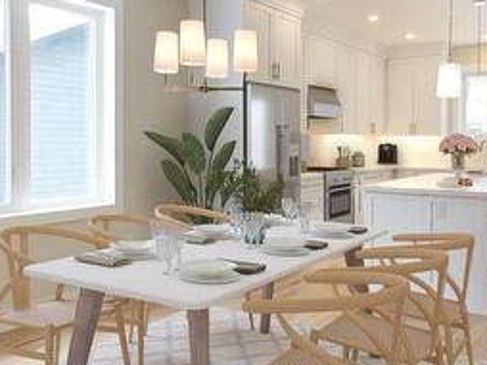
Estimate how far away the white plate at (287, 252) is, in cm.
253.7
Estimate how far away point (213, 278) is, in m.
2.08
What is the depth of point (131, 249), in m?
2.56
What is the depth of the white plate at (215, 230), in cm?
301.0
